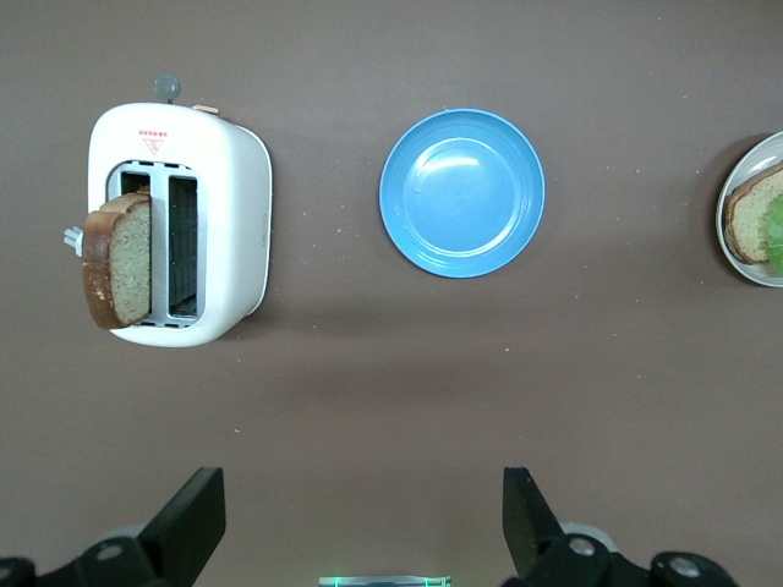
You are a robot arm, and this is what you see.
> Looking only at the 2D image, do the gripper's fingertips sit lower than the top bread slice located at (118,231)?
Yes.
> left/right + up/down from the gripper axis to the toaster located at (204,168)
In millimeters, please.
Aligning the claw with the toaster located at (204,168) in the tool frame takes 159 mm to the left and 155 mm up.
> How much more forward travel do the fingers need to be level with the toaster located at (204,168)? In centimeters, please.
Depth-wise, along the approach, the toaster located at (204,168) lies in front of the fingers by 26.7 cm.
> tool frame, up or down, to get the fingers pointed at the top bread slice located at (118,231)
In the gripper's frame, pointing straight at the top bread slice located at (118,231) requires the gripper to move up.
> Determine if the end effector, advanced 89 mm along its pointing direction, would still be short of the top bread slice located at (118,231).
Yes
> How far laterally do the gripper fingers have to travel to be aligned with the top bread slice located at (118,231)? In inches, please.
I need to move sideways to line up with the top bread slice located at (118,231), and the move is 8.1 in to the left.
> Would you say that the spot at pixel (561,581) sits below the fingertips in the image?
Yes.
